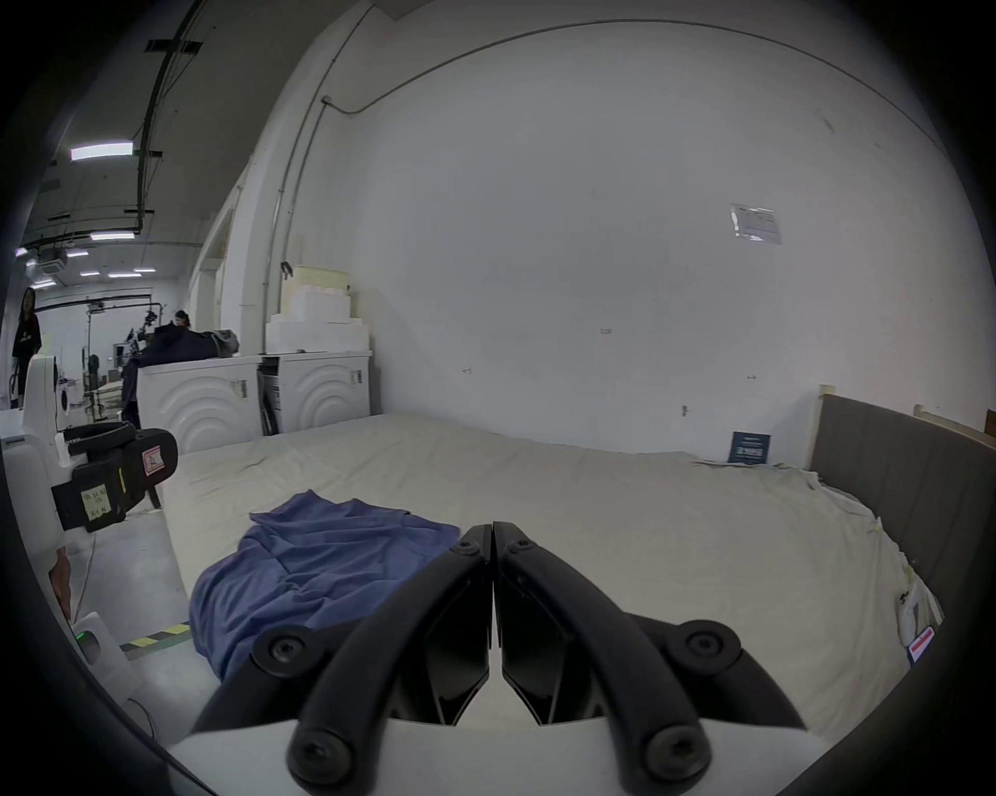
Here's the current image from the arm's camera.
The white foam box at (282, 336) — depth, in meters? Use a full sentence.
Looking through the camera, the white foam box at (282, 336) is about 1.096 m away.
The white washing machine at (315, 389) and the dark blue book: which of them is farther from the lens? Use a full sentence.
Of the pair the white washing machine at (315, 389) and the dark blue book, the one farther out is the white washing machine.
